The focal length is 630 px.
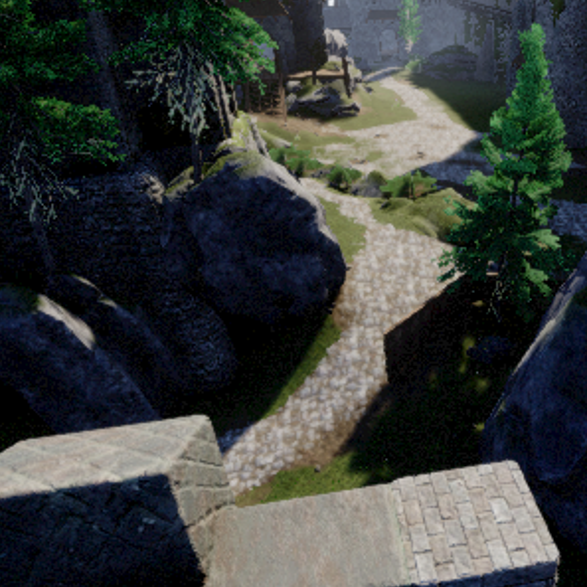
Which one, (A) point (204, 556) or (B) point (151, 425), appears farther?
(B) point (151, 425)

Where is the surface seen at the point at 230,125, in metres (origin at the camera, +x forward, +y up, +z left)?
(27.65, 6.61, 2.21)

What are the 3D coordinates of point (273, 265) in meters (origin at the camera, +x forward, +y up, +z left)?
(23.56, 0.88, 0.50)

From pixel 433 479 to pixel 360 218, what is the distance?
94.5ft

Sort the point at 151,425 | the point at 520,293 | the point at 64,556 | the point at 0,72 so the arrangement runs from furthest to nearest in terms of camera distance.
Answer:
the point at 520,293
the point at 0,72
the point at 151,425
the point at 64,556

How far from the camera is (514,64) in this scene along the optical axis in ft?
182

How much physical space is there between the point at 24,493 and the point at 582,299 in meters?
15.9

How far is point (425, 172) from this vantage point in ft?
148

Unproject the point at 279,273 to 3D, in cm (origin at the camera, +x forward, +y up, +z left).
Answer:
(2388, 61, 30)

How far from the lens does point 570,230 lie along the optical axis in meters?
34.3

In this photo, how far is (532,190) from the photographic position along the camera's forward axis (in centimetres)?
2285

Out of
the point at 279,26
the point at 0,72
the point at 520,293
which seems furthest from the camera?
the point at 279,26

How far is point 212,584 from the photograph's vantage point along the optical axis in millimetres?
4092

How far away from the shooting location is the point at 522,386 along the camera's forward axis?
1760 cm

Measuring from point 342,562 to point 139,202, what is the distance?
21448mm

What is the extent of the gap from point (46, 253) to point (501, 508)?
20.8 metres

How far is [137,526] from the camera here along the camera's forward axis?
3835 millimetres

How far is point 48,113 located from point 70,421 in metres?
9.90

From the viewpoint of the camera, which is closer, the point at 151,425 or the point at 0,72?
the point at 151,425

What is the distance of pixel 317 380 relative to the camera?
940 inches

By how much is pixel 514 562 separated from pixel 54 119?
1872 cm

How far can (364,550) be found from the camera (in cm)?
408
